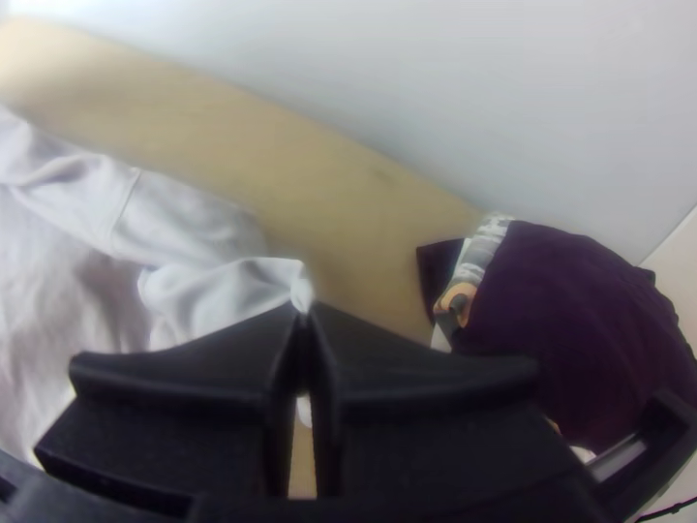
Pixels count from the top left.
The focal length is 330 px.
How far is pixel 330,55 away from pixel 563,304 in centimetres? approx. 42.7 centimeters
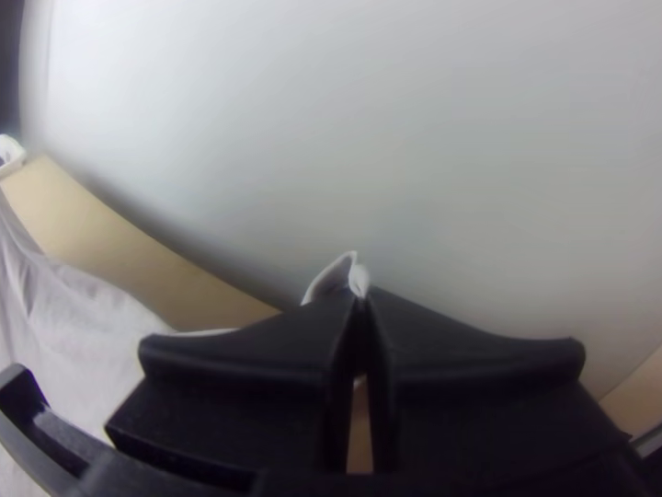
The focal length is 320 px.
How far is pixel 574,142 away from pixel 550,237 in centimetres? approx. 13.8 centimeters
